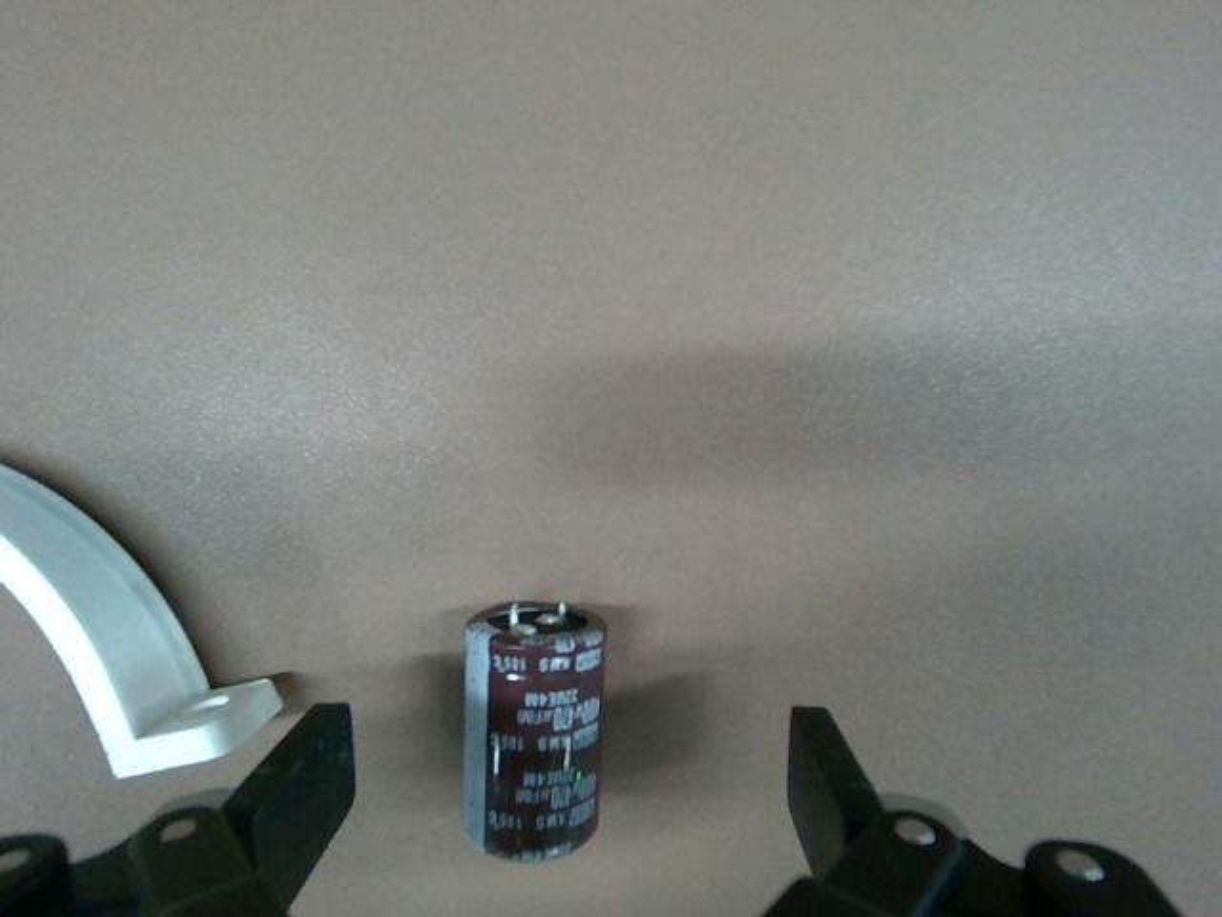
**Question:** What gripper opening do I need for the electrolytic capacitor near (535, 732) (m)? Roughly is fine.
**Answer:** around 0.03 m

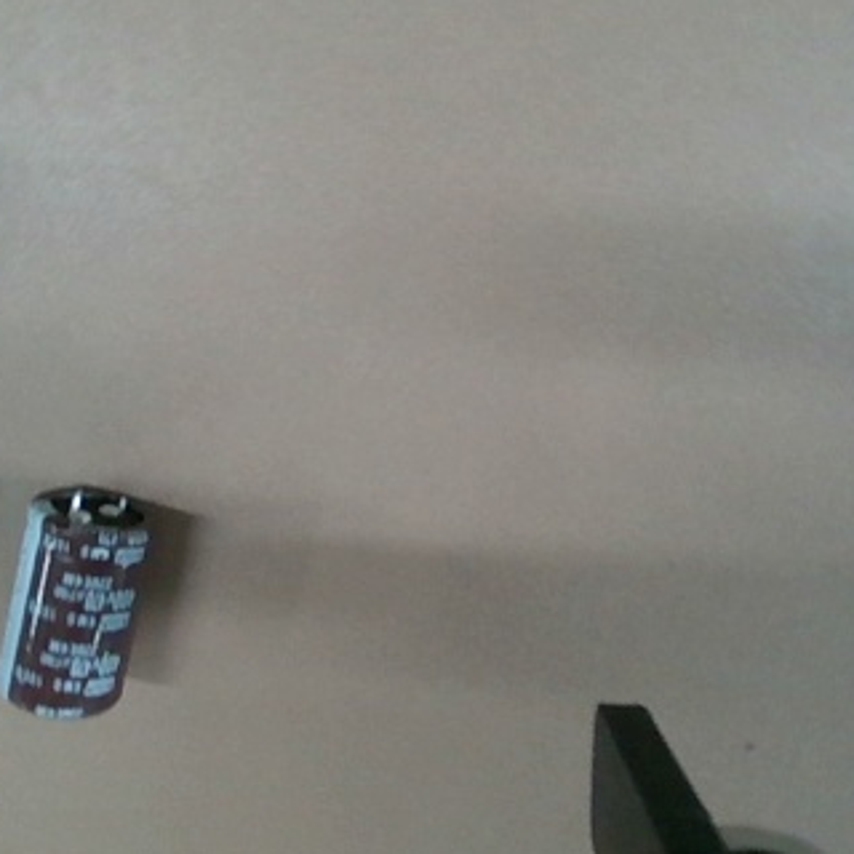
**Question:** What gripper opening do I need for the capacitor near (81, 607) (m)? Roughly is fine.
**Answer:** around 0.03 m

